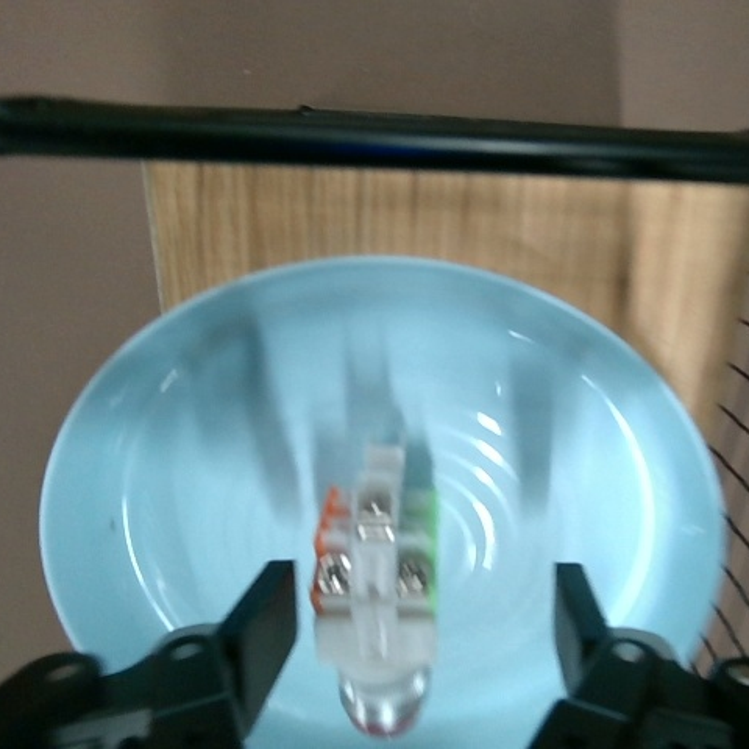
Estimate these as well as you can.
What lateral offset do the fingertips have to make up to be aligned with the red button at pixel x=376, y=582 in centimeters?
1.1 centimetres to the left, more or less.
